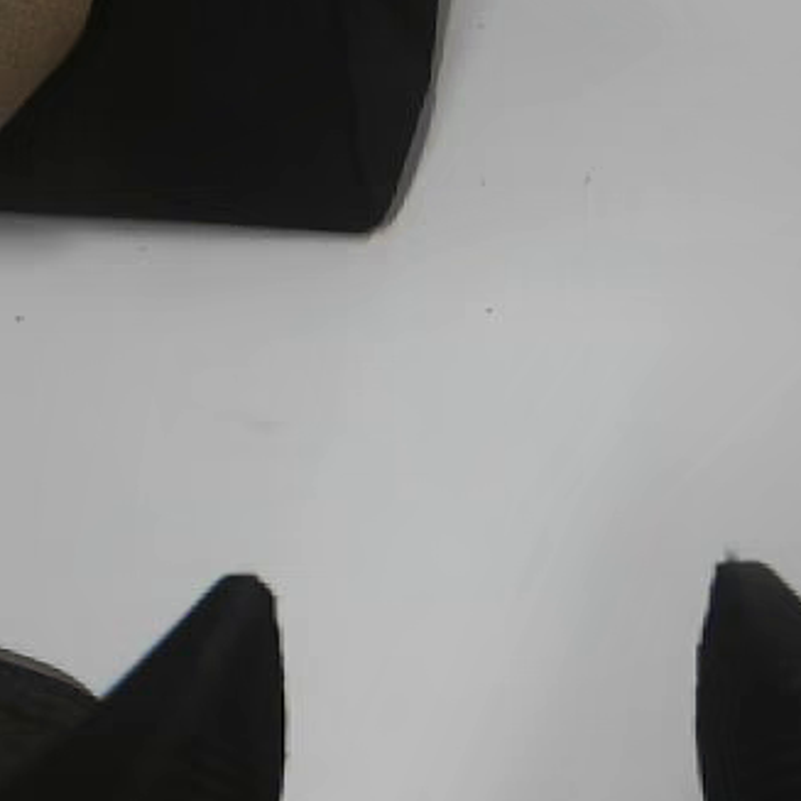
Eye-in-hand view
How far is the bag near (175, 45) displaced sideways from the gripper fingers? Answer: Left 84 millimeters.
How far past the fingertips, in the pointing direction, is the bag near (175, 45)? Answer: ~245 millimeters.
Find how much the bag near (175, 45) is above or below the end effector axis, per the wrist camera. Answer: Up 29 millimeters.
